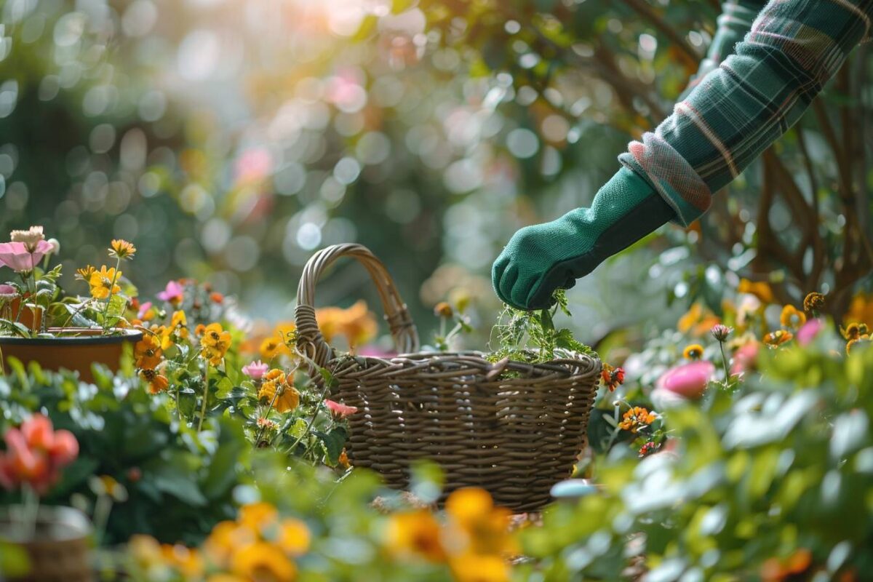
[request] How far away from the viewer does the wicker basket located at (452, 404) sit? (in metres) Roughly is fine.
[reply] About 1.40 m.
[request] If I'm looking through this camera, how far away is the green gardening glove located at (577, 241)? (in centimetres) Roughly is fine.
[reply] About 137 cm.
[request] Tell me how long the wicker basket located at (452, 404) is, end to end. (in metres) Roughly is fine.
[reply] Roughly 0.35 m at its longest.
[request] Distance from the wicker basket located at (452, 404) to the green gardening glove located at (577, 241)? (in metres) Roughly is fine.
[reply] Best guess: 0.23 m.
